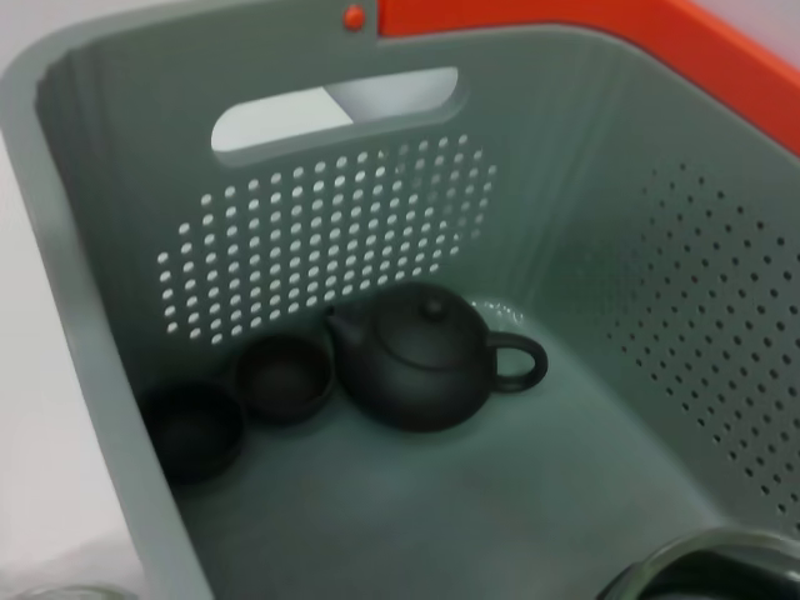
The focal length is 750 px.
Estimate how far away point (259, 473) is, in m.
0.349
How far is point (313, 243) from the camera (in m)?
0.349
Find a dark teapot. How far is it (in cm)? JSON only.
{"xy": [415, 349], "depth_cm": 35.2}
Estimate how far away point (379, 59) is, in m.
0.293
